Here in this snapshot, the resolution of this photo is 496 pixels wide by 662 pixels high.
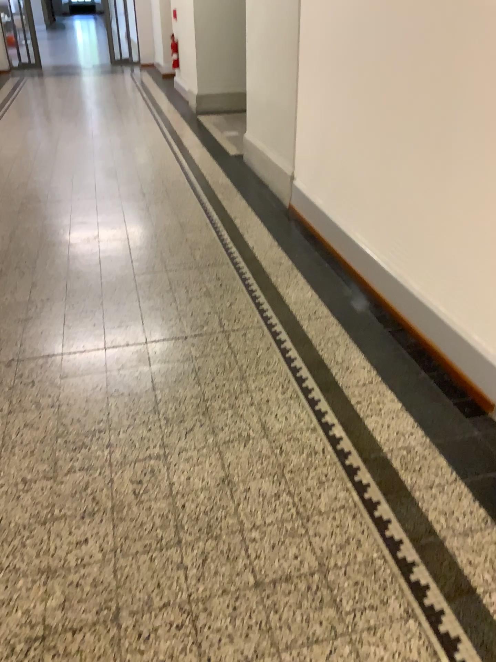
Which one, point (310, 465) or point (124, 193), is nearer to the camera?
point (310, 465)

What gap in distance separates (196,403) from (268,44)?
3.20 meters

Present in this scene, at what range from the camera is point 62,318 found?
2988 mm

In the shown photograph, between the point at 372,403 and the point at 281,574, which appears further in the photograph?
the point at 372,403

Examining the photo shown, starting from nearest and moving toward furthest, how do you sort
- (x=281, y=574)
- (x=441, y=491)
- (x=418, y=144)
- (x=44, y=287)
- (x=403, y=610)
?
(x=403, y=610)
(x=281, y=574)
(x=441, y=491)
(x=418, y=144)
(x=44, y=287)

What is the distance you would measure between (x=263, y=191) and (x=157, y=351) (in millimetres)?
2579

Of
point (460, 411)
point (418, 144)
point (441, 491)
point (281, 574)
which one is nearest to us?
point (281, 574)

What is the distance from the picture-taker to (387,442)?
2.14 metres

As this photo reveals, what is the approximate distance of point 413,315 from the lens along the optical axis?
8.97 ft

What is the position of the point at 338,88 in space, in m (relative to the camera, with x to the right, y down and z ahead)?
(0.55, -1.43, 3.34)

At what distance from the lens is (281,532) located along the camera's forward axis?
5.85ft

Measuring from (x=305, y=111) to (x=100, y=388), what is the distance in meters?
2.56

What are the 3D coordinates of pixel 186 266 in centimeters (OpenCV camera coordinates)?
(-39, -37, 354)

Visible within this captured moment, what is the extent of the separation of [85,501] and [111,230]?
2582 mm

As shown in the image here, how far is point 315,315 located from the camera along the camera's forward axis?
2.98 meters

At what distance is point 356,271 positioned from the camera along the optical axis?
339 cm

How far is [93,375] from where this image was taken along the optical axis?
254 cm

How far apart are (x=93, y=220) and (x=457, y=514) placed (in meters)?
3.40

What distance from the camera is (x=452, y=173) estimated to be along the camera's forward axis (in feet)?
7.70

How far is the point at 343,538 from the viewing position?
177 cm

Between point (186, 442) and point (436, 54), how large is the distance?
193 cm

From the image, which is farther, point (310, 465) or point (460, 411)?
point (460, 411)

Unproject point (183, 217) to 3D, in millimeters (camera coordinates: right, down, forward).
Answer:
(-497, -834, 4312)
